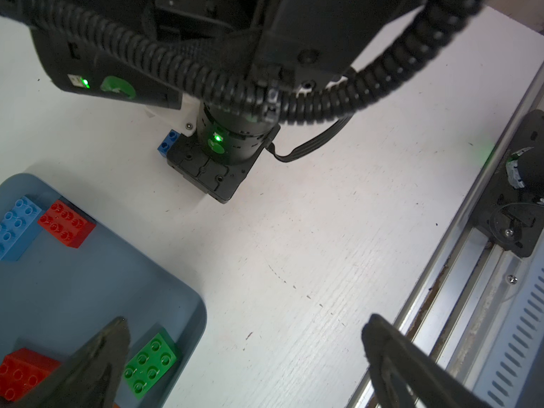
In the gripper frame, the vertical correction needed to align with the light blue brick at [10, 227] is 6.9 cm down.
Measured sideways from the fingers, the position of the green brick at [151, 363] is 9.6 cm left.
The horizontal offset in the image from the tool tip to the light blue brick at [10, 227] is 27.3 cm left.
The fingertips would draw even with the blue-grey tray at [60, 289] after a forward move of 13.5 cm.
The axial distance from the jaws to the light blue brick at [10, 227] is 16.4 cm.
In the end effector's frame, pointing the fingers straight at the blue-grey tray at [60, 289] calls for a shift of 21.6 cm left and 12.8 cm down.
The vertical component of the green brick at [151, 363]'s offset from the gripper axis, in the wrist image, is 16.0 cm down.
